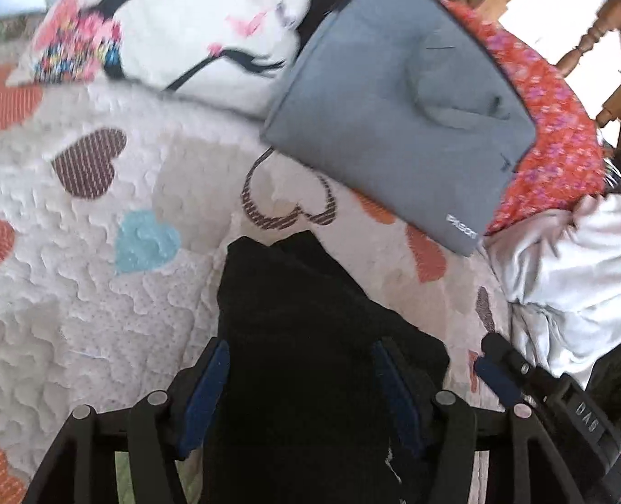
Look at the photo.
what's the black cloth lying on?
the heart-patterned quilt
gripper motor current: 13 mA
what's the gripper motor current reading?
The gripper motor current is 13 mA.
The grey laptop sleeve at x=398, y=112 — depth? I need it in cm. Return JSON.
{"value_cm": 29.3}
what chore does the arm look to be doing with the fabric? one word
folding
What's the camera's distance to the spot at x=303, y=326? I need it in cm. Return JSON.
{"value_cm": 16.9}
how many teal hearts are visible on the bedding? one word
one
